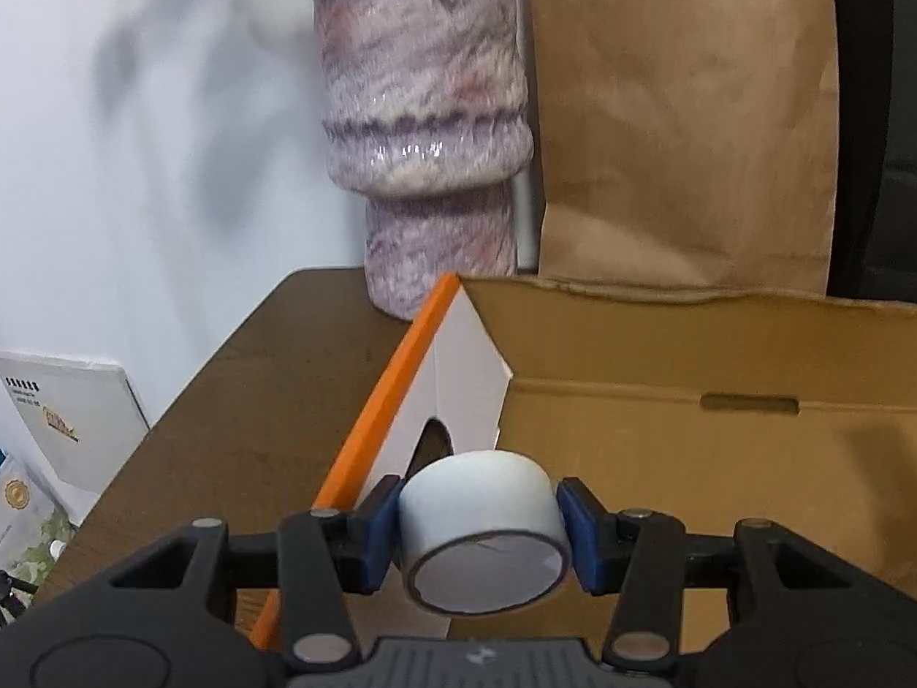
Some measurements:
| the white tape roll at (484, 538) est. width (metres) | 0.038 |
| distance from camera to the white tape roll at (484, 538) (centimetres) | 11.4 |
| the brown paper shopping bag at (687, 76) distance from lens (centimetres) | 28.8 |
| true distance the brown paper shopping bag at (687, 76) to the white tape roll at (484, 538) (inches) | 11.9 |
